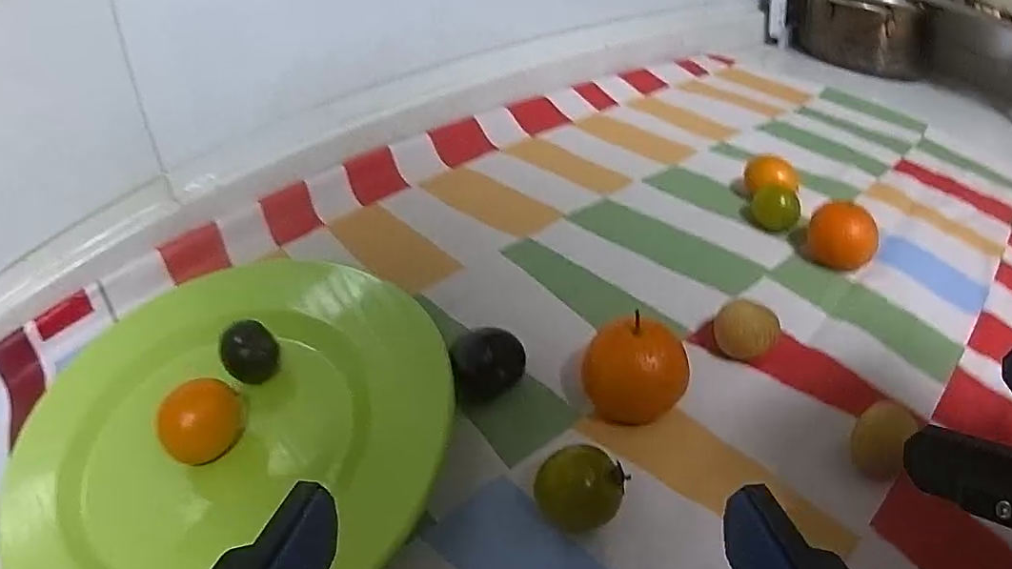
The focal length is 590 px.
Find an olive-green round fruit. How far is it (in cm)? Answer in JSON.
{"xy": [581, 485], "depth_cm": 17.4}
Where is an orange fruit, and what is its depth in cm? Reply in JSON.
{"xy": [200, 420], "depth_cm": 20.1}
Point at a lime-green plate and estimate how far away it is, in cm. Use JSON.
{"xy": [105, 523], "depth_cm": 18.3}
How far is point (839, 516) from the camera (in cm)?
17.8
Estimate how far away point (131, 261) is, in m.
0.298
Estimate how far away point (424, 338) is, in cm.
23.5
